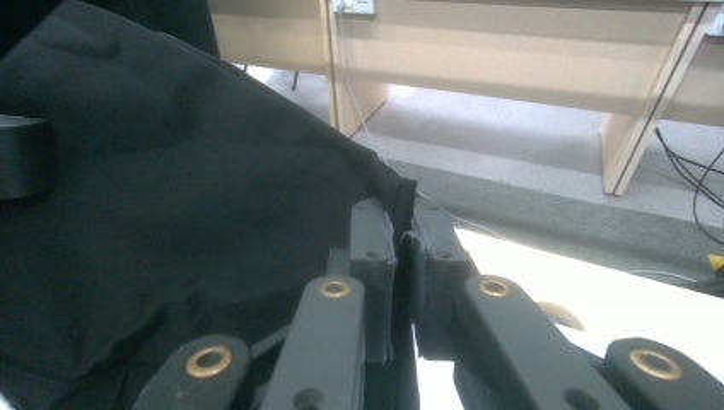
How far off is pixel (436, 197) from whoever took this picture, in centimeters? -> 145.8 cm.
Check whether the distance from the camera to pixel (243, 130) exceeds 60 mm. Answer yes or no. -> Yes.
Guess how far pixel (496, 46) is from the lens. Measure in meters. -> 1.289 m.
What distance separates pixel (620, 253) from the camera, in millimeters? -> 1195 mm.
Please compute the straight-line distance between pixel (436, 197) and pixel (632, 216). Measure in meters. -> 0.699 m.
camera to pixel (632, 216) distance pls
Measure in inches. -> 52.2 in.
